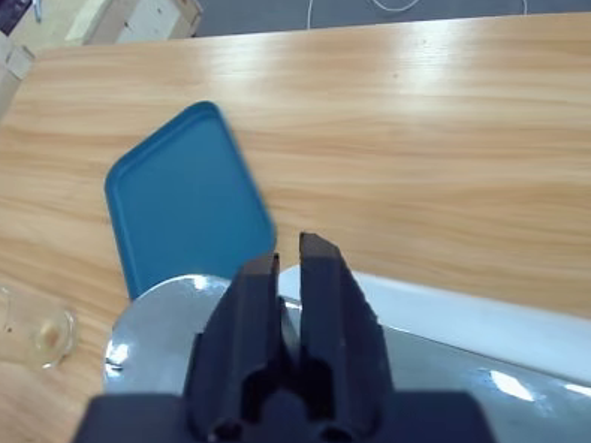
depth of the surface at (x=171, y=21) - 170.3 centimetres
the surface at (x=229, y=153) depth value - 46.6 centimetres
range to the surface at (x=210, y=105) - 49.7 centimetres
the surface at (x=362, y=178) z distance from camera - 39.1 centimetres
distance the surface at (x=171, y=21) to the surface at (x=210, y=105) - 138.2 centimetres
